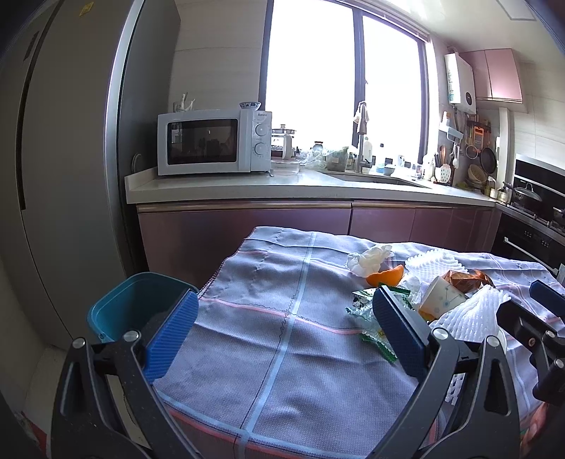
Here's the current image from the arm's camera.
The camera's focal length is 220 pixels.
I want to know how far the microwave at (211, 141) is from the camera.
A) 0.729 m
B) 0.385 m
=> A
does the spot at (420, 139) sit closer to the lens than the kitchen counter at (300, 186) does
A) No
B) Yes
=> A
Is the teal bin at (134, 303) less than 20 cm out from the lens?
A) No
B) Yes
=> A
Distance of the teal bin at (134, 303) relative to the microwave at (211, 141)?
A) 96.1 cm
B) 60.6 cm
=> B
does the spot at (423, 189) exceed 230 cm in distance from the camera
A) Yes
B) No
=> B
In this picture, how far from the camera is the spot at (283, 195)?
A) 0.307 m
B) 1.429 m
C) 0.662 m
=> C
